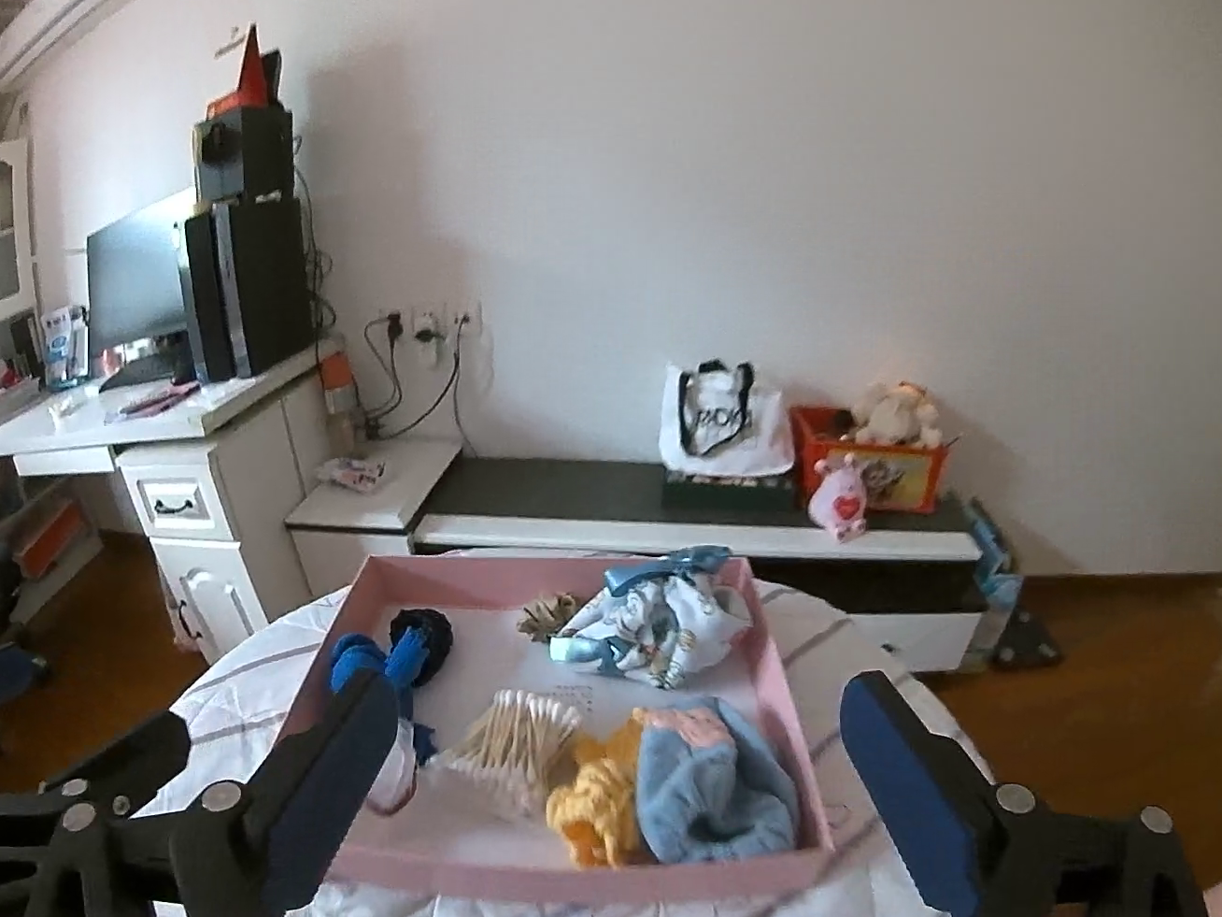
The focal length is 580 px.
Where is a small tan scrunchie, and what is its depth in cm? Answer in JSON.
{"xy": [548, 614], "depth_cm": 37.9}
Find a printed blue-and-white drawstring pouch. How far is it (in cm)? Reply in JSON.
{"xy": [660, 631], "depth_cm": 35.3}
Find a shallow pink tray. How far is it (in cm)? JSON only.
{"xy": [586, 879], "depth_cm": 21.3}
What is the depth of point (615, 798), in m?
0.236
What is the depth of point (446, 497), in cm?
122.1
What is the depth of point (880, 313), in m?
1.161
